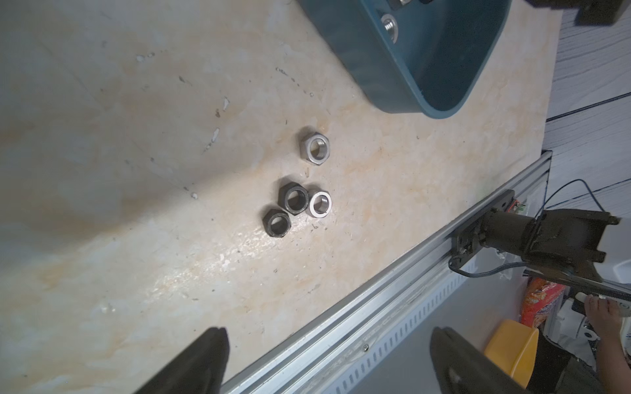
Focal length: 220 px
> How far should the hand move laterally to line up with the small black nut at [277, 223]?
3.9 centimetres left.
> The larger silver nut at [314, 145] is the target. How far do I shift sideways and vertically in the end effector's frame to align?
It's 0.8 centimetres left and 4.6 centimetres up in the gripper's frame.
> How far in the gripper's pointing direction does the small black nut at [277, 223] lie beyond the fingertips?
Roughly 10.1 centimetres ahead of the tips.
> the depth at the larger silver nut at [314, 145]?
Approximately 19.8 centimetres.
